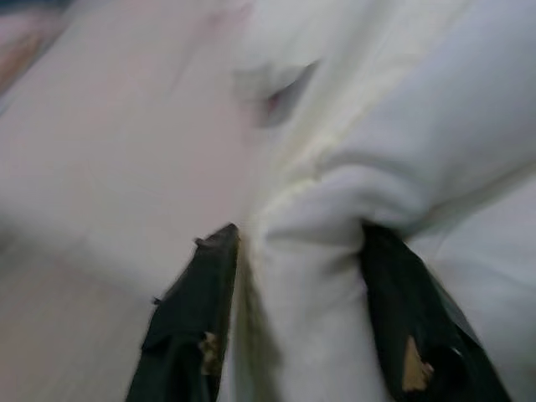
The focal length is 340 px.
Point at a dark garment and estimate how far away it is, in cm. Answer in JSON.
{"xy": [185, 343], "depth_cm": 6.6}
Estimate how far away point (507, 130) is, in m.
0.074
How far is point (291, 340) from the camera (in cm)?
8.2
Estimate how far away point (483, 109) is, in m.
0.072
